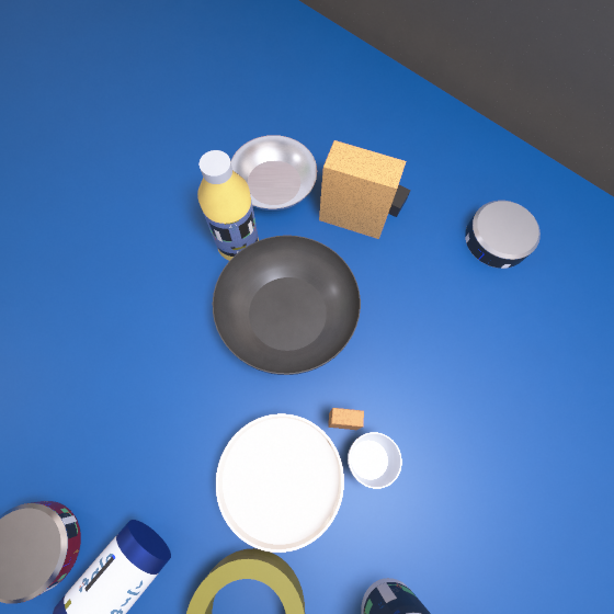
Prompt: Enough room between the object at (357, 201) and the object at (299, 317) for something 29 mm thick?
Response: yes

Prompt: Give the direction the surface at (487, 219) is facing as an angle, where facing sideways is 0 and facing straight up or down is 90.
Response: 90°

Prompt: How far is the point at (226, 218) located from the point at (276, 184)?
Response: 156 mm

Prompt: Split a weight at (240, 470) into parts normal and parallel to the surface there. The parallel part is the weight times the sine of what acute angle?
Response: 0°

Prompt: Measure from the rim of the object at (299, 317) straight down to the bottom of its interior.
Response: 43 mm

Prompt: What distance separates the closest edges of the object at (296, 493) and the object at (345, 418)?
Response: 9 mm

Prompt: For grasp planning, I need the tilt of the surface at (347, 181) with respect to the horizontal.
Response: 90°

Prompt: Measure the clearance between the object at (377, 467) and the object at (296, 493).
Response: 7 mm

